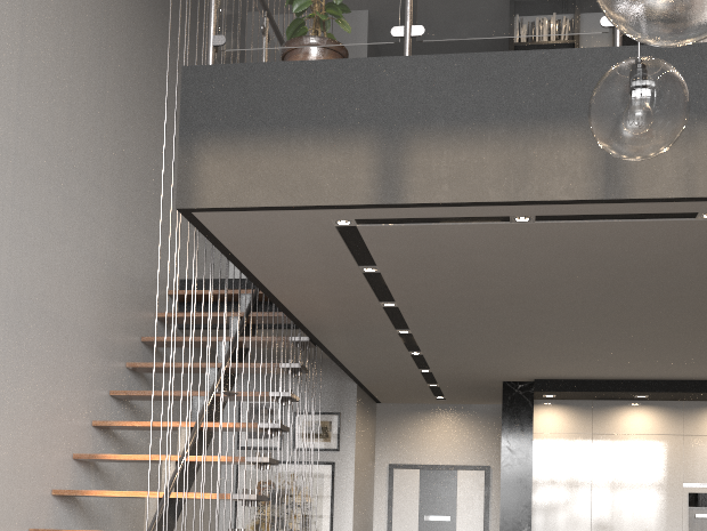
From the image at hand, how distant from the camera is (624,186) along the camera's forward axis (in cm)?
392

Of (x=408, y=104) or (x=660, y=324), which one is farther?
(x=660, y=324)

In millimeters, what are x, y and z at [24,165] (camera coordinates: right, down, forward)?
(-1716, -505, 5432)

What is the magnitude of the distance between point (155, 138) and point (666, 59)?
13.9 feet

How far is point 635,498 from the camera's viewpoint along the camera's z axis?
8054 millimetres

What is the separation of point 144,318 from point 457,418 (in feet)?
12.2

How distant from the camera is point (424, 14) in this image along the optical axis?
4.32m

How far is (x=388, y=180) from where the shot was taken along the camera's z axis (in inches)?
160

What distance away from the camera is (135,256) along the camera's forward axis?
22.5 ft

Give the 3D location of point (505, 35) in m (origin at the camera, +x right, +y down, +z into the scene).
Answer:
(0.61, -0.89, 4.24)

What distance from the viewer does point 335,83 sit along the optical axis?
422 cm

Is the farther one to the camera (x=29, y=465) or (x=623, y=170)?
(x=29, y=465)

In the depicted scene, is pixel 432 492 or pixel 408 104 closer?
pixel 408 104

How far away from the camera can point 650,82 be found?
1895 millimetres

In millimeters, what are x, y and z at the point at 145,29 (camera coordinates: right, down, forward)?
(-1419, -1570, 7281)

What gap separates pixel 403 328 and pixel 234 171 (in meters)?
2.40

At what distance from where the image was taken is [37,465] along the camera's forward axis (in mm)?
5317

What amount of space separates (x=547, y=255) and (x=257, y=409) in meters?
4.54

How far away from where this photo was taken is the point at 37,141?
559cm

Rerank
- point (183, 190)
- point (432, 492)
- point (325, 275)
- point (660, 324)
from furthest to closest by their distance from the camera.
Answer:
point (432, 492) > point (660, 324) > point (325, 275) > point (183, 190)

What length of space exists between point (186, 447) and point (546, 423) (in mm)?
4727

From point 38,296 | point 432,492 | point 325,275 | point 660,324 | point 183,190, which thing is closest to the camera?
point 183,190

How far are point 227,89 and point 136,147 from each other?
9.40 ft
